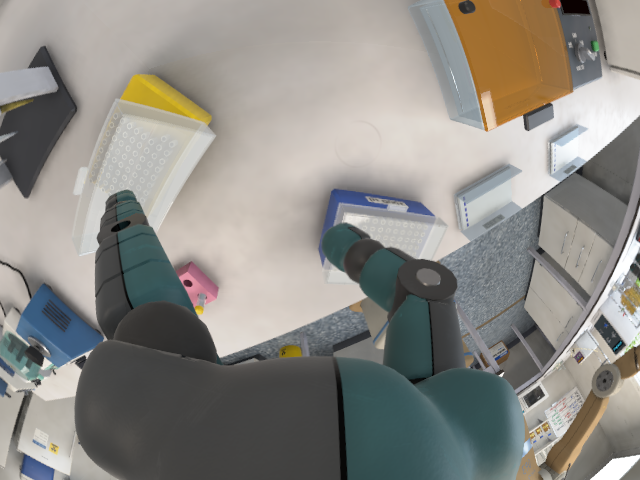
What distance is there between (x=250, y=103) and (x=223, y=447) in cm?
25.1

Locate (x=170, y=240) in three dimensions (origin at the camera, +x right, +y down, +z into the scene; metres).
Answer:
(-0.186, 0.001, 0.276)

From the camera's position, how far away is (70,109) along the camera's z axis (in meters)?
0.151

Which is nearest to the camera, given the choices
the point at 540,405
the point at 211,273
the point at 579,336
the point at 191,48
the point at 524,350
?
the point at 191,48

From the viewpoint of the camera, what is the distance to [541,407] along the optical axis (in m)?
2.066

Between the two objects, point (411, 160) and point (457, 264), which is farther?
point (457, 264)

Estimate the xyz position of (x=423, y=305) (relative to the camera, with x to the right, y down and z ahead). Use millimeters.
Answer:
(44, 28, 98)

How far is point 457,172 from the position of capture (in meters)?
0.284

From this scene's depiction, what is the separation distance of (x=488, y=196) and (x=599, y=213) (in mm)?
1873

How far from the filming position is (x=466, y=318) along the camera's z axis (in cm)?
129.1

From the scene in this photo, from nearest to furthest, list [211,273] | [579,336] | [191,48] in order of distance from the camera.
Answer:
[191,48], [211,273], [579,336]

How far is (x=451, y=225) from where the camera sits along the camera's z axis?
0.331 meters

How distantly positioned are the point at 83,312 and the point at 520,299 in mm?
3537

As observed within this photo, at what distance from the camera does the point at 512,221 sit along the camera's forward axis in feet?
5.189

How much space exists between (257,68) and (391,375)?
0.251 metres

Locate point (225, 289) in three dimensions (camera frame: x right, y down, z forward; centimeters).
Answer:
(-13.2, 6.9, 33.2)

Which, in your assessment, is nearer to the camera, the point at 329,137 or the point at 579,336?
the point at 329,137

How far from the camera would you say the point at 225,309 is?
0.353 meters

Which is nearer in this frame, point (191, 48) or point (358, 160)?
point (191, 48)

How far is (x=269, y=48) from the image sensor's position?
0.184 metres

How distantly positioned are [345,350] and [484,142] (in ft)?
6.333

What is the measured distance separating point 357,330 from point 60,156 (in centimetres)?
204.9

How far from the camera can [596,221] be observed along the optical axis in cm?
97.7
